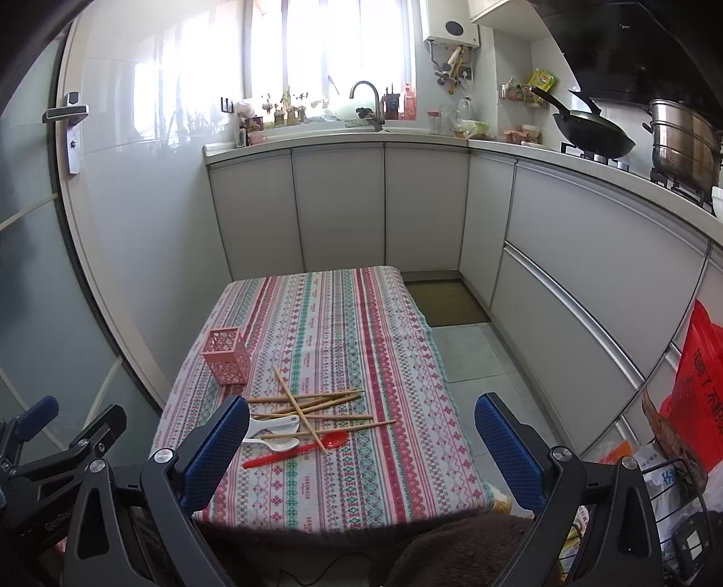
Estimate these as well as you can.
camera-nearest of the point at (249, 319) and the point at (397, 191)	The point at (249, 319)
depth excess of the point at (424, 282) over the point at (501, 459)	1405 millimetres
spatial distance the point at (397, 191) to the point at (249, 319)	866 millimetres
